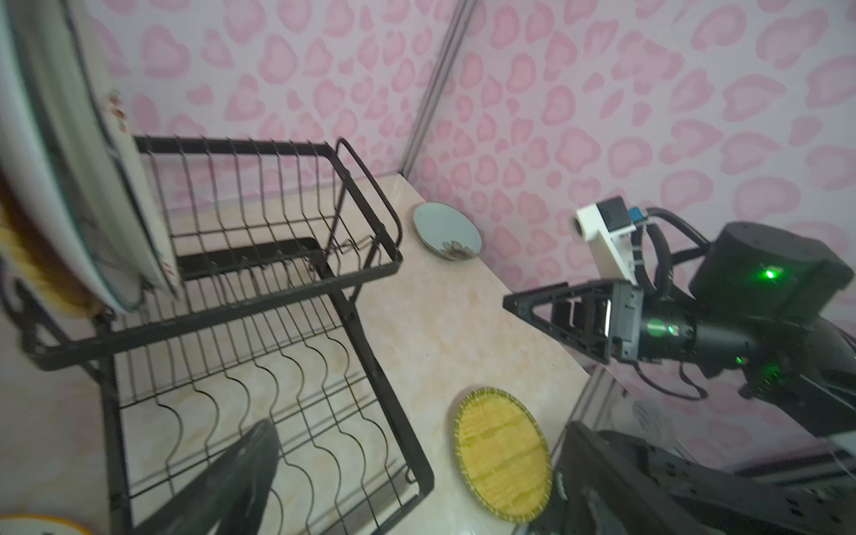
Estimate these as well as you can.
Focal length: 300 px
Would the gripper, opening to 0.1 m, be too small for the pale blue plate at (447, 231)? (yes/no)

yes

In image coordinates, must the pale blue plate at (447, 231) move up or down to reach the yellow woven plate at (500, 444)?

down

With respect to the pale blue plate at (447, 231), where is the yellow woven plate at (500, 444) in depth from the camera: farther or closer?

closer

